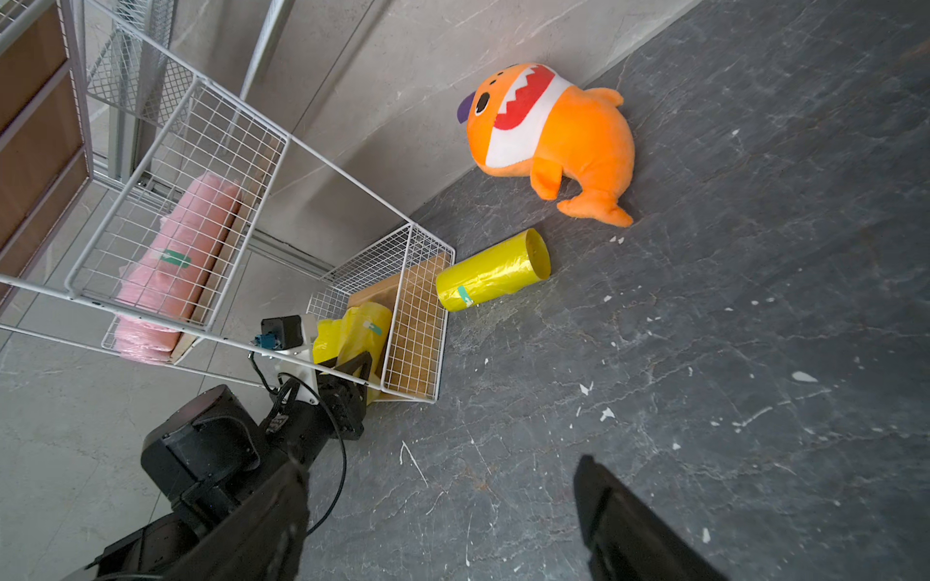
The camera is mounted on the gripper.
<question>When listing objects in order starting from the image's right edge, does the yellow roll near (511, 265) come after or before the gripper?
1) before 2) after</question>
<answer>1) before</answer>
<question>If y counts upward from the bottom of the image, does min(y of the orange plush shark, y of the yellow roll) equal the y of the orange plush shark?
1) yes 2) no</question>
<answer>2) no</answer>
